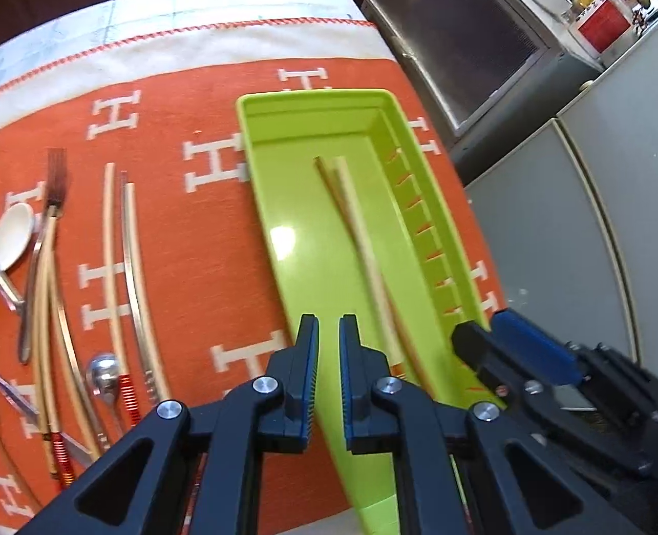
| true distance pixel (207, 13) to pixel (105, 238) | 27cm |
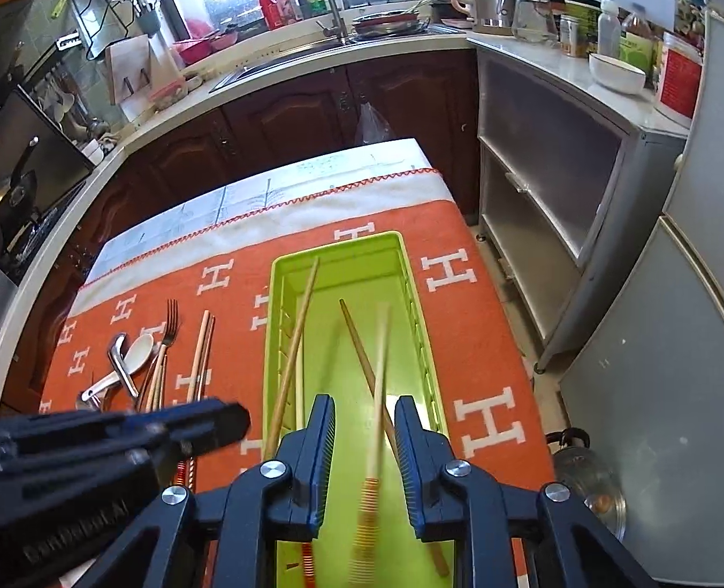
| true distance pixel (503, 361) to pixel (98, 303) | 58cm |
